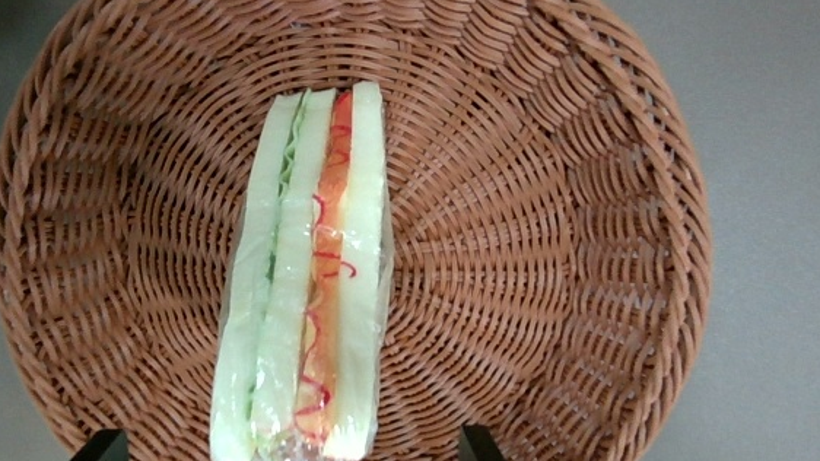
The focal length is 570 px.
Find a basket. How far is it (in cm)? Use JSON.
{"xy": [553, 263], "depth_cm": 26.3}
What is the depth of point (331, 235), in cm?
18.9
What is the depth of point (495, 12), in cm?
21.2
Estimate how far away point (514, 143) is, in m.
0.249
